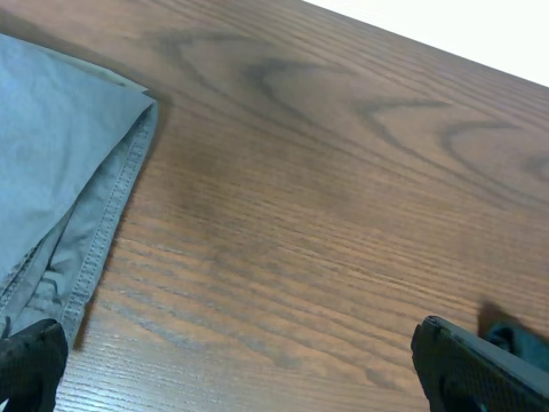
The point at (374, 148) vs the point at (211, 343), which is nearer the lens? -> point at (211, 343)
The point at (379, 112) vs the point at (16, 44), which is nearer the lens? -> point at (16, 44)
The point at (5, 245) vs the point at (430, 58), which is nearer the lens? -> point at (5, 245)
How far apart are the point at (379, 112) and the point at (430, 58) in real space, point to point (cm)? Just the number. -> 9.7
i need the depth for the point at (515, 90)
(Unit: cm) Just the number. -> 43.6
